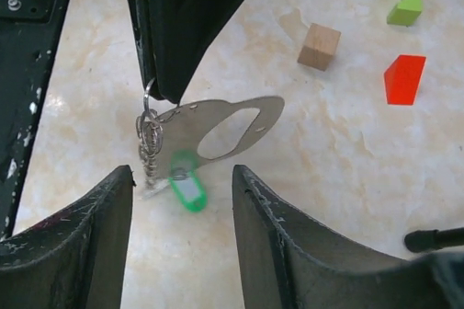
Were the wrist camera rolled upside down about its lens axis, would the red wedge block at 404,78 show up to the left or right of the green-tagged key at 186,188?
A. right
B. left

B

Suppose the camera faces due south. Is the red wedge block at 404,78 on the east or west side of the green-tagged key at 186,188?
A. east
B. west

B

